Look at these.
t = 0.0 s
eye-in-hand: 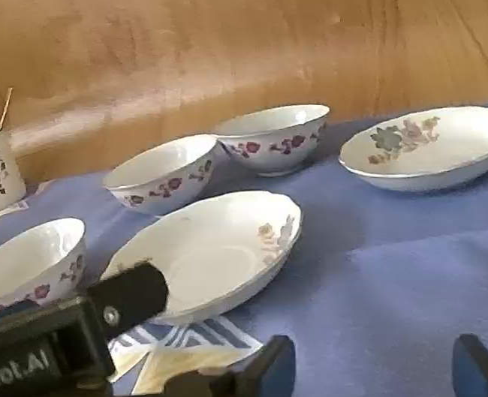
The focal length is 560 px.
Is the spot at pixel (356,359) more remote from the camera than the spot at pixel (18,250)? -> no
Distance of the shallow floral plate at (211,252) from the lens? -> around 33.0 centimeters
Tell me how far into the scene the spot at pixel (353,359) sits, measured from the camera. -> around 21.1 centimeters
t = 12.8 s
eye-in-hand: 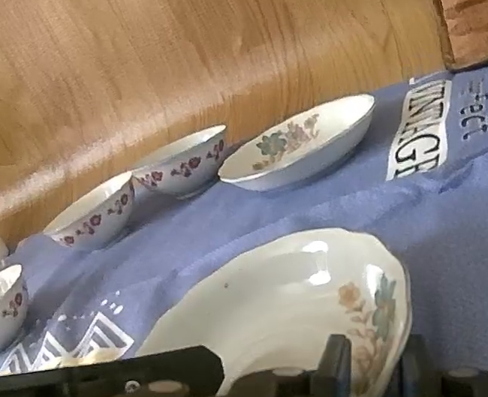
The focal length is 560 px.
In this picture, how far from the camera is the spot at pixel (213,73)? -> around 58.8 centimeters
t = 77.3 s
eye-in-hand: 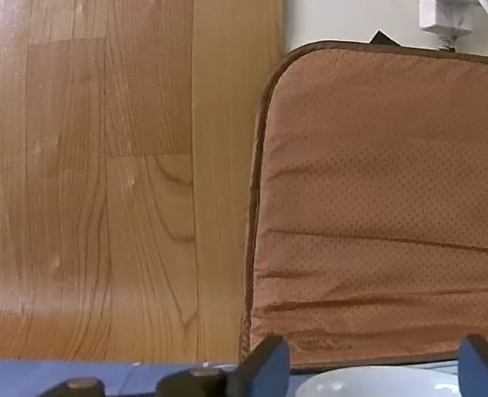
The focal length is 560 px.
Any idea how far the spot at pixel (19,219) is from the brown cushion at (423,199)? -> around 41.1 centimeters
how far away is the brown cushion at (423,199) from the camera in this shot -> around 51.5 centimeters
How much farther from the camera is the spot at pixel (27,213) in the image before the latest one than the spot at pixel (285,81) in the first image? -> 18.8 centimeters
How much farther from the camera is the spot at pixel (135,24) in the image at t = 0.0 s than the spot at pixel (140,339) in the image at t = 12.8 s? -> 31.3 centimeters
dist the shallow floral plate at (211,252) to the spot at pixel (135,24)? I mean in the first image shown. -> around 36.4 centimeters
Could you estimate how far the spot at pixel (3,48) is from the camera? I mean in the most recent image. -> around 54.7 centimeters
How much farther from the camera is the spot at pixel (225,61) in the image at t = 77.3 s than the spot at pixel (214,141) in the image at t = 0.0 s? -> 11.8 centimeters
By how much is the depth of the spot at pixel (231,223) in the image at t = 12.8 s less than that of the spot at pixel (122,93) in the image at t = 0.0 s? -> 29.3 centimeters
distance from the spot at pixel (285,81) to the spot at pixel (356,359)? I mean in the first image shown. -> around 39.1 centimeters
